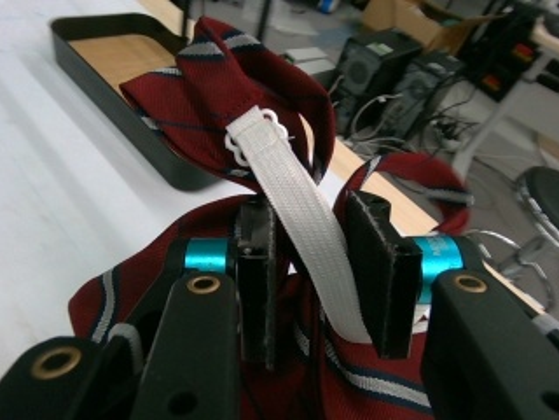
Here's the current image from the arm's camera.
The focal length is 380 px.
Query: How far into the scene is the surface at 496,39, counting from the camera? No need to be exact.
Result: 233 cm
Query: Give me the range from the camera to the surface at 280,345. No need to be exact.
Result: 10 cm
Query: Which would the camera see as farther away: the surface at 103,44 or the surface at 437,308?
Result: the surface at 103,44
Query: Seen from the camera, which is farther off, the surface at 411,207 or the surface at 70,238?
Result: the surface at 411,207
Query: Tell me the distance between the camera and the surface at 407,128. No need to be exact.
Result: 163 cm
